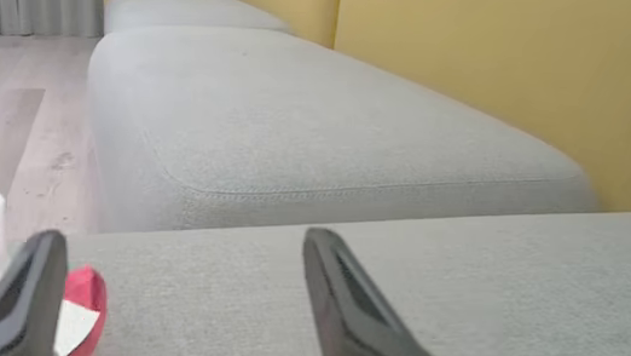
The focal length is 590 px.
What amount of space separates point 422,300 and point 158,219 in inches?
13.61

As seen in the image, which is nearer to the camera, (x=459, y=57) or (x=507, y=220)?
(x=507, y=220)

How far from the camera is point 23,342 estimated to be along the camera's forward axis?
0.240ft

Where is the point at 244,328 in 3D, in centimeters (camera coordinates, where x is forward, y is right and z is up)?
(30.5, -3.6, -7.8)

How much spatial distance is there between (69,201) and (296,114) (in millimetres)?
724

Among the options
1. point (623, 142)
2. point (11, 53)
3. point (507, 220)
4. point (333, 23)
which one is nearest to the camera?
point (507, 220)

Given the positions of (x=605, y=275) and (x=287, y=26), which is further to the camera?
(x=287, y=26)

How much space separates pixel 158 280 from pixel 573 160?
706mm

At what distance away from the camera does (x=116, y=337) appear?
11.05 inches

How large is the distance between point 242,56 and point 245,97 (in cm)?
29.6

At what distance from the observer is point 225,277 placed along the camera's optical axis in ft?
1.17

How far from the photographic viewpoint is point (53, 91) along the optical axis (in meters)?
2.12

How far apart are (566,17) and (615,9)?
0.08m

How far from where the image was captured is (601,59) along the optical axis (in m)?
0.86

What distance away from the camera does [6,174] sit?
4.436ft

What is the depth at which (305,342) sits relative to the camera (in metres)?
0.30

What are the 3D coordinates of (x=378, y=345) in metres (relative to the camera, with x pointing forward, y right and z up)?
(0.082, 0.008, -0.023)

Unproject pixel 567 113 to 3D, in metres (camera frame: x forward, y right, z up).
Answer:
(0.908, 0.339, 0.088)

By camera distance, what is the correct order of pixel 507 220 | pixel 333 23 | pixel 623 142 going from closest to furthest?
pixel 507 220 → pixel 623 142 → pixel 333 23

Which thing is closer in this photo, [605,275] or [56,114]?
[605,275]

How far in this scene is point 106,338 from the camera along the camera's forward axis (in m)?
0.28

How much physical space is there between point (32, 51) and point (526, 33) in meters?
2.52

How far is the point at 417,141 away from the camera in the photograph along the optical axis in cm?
75.5
